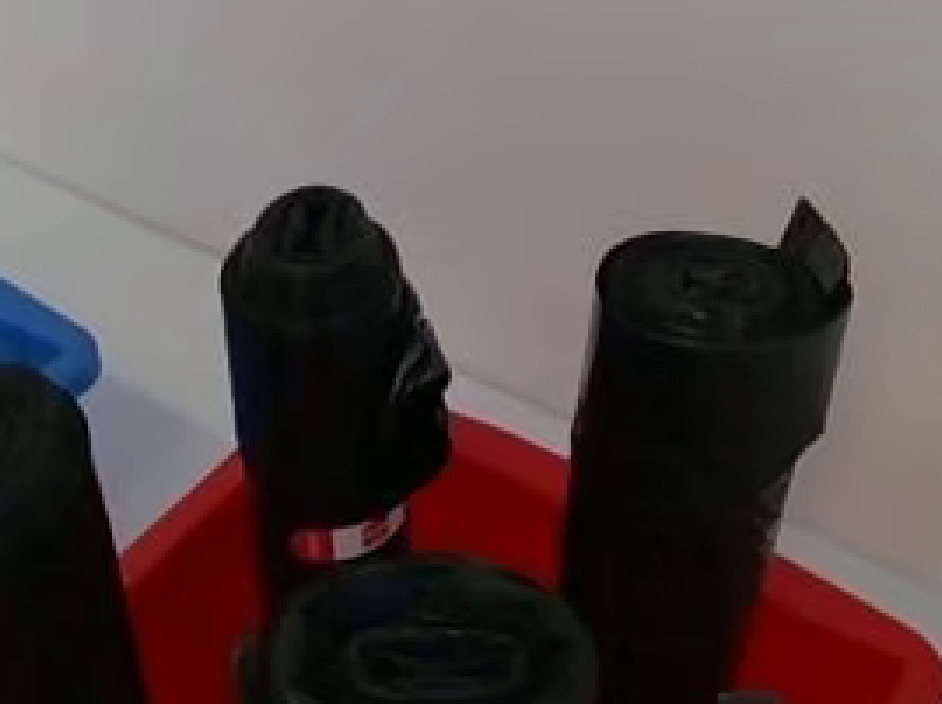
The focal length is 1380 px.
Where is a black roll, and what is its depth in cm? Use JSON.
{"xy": [716, 334], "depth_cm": 25.0}
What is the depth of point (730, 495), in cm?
26.9
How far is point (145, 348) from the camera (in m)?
0.497
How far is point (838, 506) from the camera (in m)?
0.422
